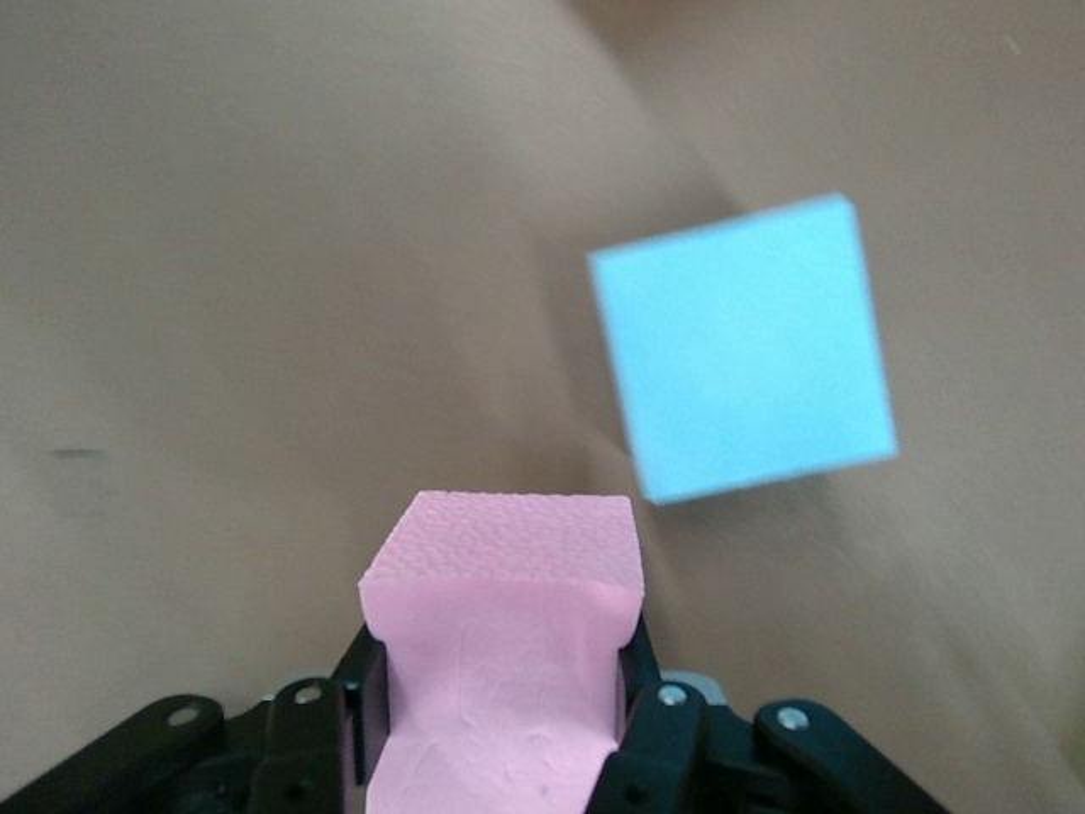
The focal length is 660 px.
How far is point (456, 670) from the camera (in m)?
0.138
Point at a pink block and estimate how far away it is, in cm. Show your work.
Position in the image: (502, 597)
Endpoints: (389, 652), (616, 652)
Size in the image = 616 - 389 = 227 px
Physical size: about 4.7 cm
Depth = focal length * physical size / size in the image = 660 * 4.7 / 227 = 13.7 cm
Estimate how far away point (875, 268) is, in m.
0.203
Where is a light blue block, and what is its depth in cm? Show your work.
Position in the image: (740, 326)
Endpoints: (616, 376), (875, 323)
Size in the image = sqrt((875 - 616)^2 + (376 - 323)^2) = 264 px
Physical size: about 5.9 cm
Depth = focal length * physical size / size in the image = 660 * 5.9 / 264 = 14.8 cm
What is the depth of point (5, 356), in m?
0.227
